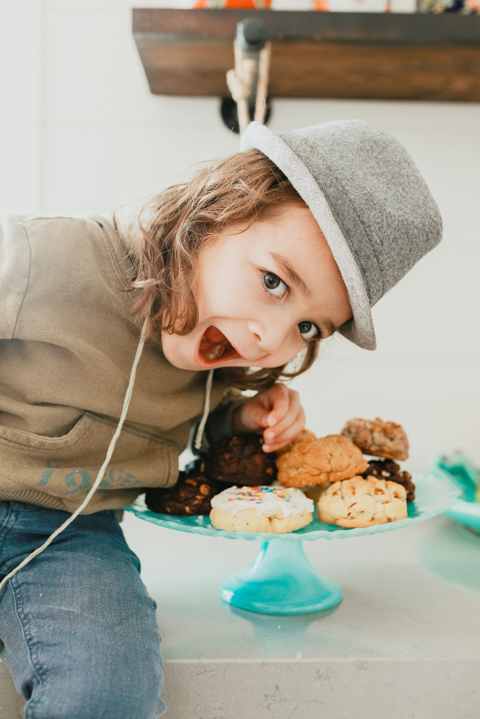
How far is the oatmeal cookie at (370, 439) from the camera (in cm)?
83.0
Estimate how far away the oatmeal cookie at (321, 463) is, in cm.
75.2
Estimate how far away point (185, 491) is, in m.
0.75
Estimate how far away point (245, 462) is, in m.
0.78
